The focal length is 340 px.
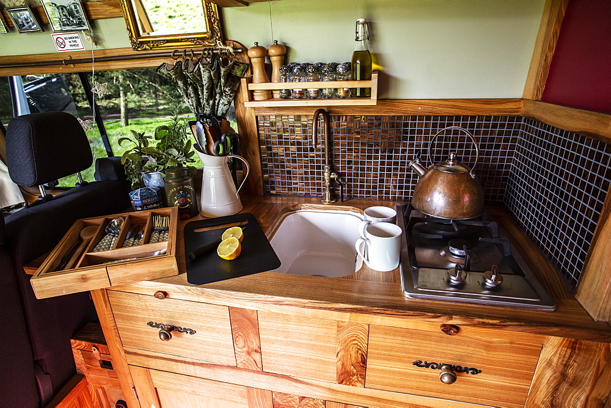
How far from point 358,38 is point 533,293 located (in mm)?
1039

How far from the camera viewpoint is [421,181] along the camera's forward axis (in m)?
1.13

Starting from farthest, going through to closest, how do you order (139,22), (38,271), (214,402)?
(139,22) > (214,402) > (38,271)

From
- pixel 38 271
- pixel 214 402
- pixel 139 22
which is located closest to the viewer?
pixel 38 271

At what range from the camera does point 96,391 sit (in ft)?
4.93

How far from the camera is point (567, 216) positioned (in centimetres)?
97

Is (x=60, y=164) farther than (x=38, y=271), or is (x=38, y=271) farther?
(x=60, y=164)

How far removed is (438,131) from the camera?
139 centimetres

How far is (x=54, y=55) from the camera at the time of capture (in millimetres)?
1637

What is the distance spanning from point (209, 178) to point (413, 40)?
97 cm

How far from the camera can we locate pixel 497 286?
94 cm

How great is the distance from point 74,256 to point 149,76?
1964 millimetres

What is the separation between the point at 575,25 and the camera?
106 cm

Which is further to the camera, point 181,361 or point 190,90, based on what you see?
point 190,90

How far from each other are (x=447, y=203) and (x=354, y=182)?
557mm

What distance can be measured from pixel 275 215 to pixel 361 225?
1.40 ft

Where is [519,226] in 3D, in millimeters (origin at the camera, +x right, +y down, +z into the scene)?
(804, 86, 1281)

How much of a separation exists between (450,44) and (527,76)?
317mm

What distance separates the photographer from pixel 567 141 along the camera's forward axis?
992mm

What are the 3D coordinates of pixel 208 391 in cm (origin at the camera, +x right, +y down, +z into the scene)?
(-35, 67, 122)

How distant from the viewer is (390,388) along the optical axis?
102 centimetres

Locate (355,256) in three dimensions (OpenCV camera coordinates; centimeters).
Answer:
(22, 23, 145)
